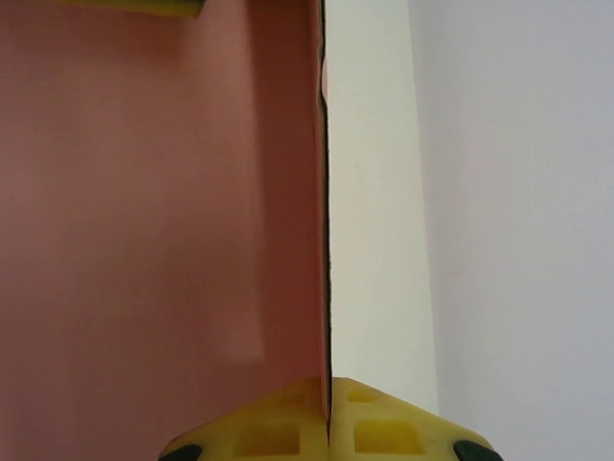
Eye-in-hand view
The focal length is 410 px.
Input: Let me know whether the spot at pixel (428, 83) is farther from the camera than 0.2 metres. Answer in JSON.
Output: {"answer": true}
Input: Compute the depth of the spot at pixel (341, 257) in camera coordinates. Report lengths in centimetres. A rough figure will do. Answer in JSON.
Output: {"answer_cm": 29}
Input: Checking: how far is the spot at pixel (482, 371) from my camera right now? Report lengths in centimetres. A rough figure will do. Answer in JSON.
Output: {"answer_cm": 50}
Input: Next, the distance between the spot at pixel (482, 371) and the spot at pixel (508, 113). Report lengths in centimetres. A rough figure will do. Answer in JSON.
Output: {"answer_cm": 31}
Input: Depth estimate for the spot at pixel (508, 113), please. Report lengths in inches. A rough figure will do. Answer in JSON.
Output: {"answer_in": 17}
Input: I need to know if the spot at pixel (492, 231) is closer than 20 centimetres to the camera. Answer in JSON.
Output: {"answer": false}
